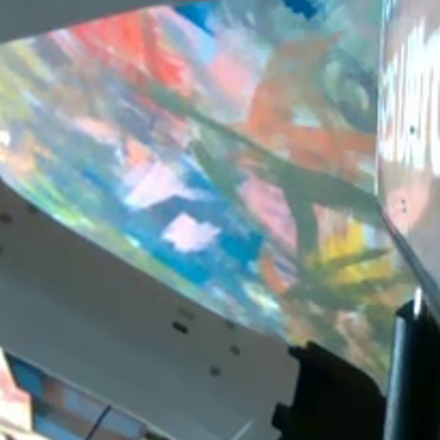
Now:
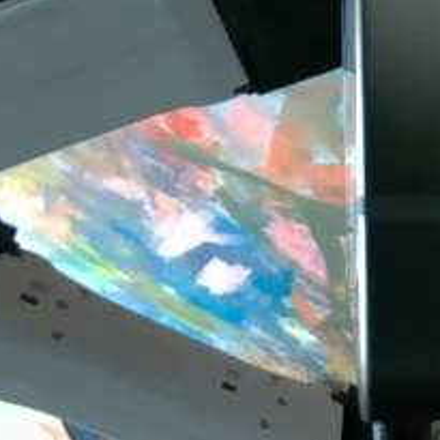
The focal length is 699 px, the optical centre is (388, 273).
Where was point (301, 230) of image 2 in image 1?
[275, 193]
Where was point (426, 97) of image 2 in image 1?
moved
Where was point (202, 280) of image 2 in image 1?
[169, 234]
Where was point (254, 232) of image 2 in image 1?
[226, 191]
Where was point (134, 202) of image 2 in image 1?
[104, 146]
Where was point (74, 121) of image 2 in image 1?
[32, 8]
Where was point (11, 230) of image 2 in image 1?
out of view
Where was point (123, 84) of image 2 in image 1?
out of view
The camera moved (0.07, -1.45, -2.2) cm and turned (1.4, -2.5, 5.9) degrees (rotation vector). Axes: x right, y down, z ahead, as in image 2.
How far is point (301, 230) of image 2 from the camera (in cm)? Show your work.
Match in image 1: (275, 193)
Lens distortion: small
Without the rotation = (275, 193) rotated by (-1.4, 2.5, -5.9) degrees = (300, 221)
Shift in y = 221 - 230 = -9 px, too small to triangulate
Depth by eye ≈ 119.5 cm
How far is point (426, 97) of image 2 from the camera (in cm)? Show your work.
Match in image 1: it moved, so can't triangulate
Depth by eye ≈ 4.8 cm
